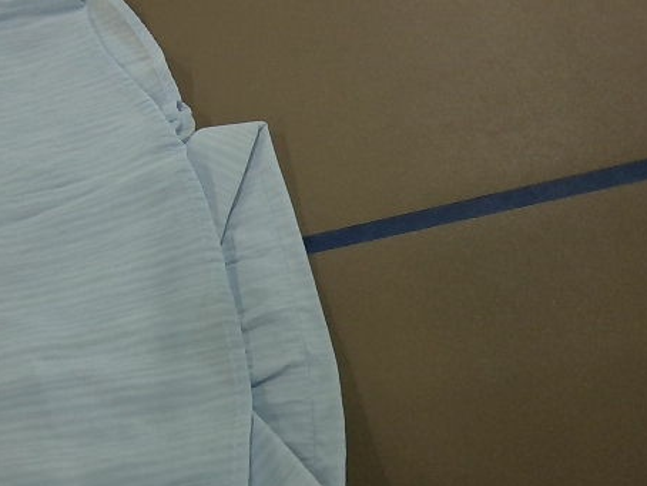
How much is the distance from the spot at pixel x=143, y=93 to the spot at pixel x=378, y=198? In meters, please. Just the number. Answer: 0.161
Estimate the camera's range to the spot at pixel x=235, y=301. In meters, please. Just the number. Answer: 0.311
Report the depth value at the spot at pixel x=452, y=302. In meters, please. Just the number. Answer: 0.291
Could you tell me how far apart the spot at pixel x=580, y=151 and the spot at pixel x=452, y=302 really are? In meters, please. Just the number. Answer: 0.094
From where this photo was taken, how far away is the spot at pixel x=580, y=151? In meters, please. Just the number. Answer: 0.311
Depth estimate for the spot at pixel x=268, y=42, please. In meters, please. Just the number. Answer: 0.384
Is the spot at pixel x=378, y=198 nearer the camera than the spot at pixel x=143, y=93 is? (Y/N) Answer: Y
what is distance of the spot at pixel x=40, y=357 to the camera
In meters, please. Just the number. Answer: 0.316
